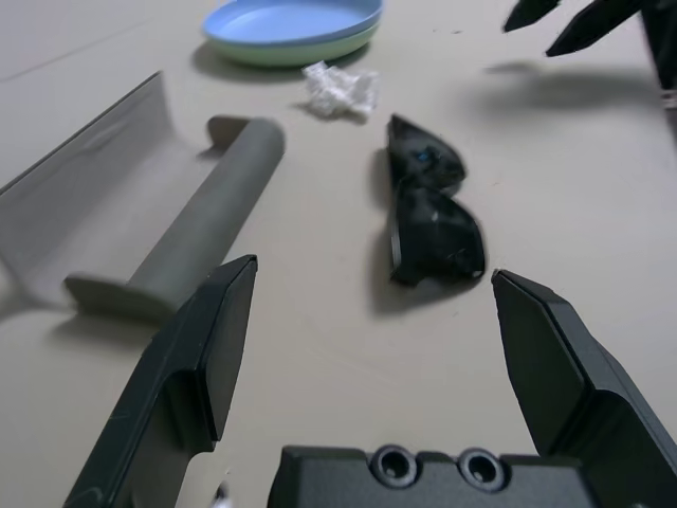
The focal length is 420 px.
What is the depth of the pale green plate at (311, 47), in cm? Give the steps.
Physical span ≈ 14.2 cm
Edges: (223, 54), (366, 43)
Apparent span = √((366 - 223)² + (54 - 43)²) = 143 px
Depth = focal length × physical span / apparent span = 420 × 14.2 / 143 = 41.7 cm
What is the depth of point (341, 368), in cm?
17.9
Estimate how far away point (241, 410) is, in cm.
16.7
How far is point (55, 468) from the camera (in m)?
0.15
